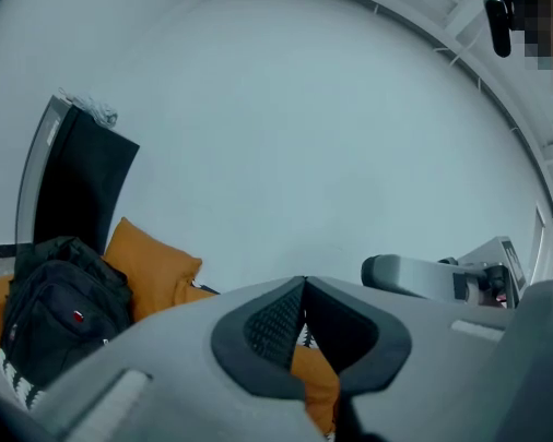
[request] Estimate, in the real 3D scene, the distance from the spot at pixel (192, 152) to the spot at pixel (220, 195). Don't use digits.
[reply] Two hundred seventy-one millimetres
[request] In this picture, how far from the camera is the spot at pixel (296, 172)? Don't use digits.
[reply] Seven hundred twenty-three millimetres
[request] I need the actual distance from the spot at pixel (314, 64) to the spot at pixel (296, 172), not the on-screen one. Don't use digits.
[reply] Six hundred ninety-seven millimetres
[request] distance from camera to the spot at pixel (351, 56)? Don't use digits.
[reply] Six hundred seventy-two millimetres
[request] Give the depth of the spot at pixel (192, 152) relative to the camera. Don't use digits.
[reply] Seven hundred forty-seven millimetres
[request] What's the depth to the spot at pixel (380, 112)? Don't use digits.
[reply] Six hundred eighty-two millimetres
